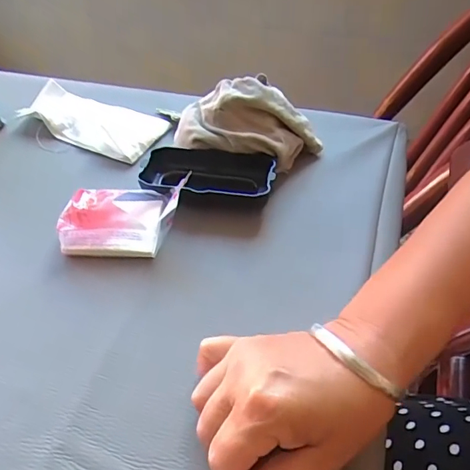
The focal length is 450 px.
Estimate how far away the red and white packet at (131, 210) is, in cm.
35.9
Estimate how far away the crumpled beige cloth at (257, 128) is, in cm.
40.4
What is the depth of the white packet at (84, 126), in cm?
46.7
